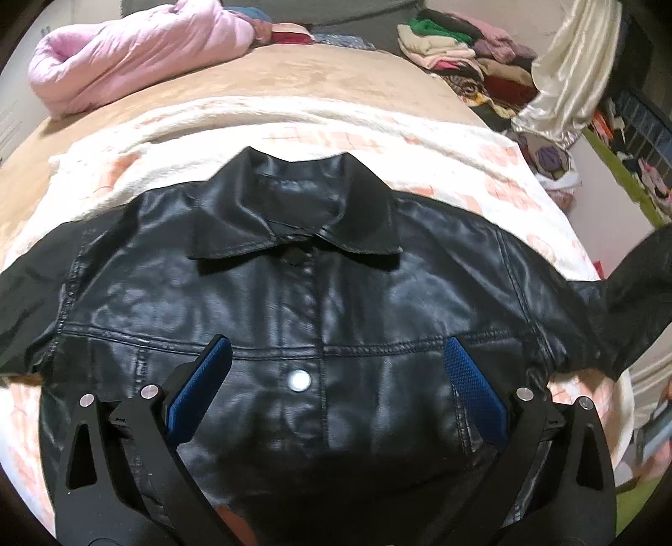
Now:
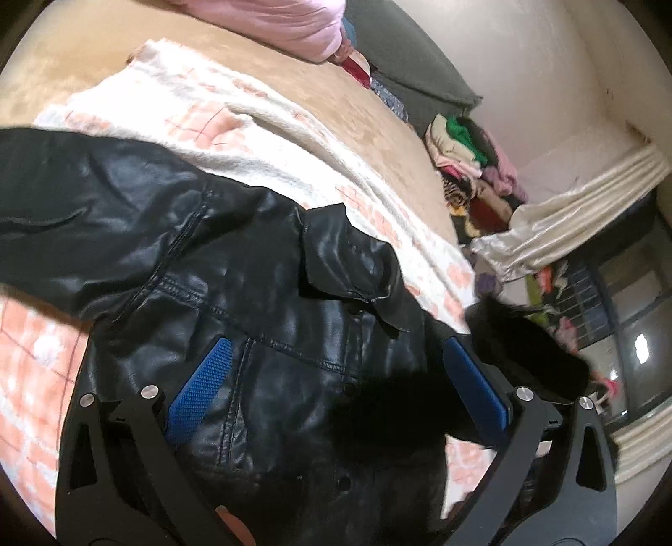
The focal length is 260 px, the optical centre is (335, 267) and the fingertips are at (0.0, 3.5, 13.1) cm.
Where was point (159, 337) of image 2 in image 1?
[73, 372]
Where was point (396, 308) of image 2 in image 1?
[375, 225]
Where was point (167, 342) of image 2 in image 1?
[79, 375]
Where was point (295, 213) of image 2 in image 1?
[183, 192]
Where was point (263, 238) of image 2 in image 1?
[151, 237]
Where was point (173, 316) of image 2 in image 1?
[79, 352]
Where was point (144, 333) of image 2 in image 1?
[64, 373]
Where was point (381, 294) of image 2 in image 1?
[335, 217]
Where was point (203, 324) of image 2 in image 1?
[98, 350]
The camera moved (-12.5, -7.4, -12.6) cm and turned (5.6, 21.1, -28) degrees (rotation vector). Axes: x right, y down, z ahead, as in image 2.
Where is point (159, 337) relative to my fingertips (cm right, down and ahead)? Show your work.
Same point in image 1: (73, 372)
Lens distortion: too large to triangulate
Depth ≈ 14.6 cm
Right of the camera ≈ -12.3 cm
Down from the camera ≈ 4.9 cm
From the fingertips = (right, down, depth) - fingertips = (-12.3, 4.9, 14.6) - (0.0, 3.5, 13.1) = (-12.3, 1.4, 1.5) cm
Between the fingers? no
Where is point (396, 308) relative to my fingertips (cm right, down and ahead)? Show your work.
Same point in image 1: (375, 225)
Lens distortion: small
Without the rotation = (375, 225) rotated by (-5.6, -21.1, 28) degrees = (291, 250)
Shift in x = 291 - 396 = -105 px
Pixels from centre = 291 - 335 = -44 px
Depth = (focal length * move right - pixels from centre * move ahead) / shift = (260 * (-12.5) - (-44) * (-12.6)) / (-105) = (-3250 - 554.4) / (-105) = -3804.4 / (-105) = 36.2 cm
Right of the camera ≈ 8.7 cm
Down from the camera ≈ 5.8 cm
From the fingertips = (right, down, depth) - fingertips = (8.7, 5.8, 36.2) - (0.0, 3.5, 13.1) = (8.7, 2.3, 23.1) cm
Between the fingers? no
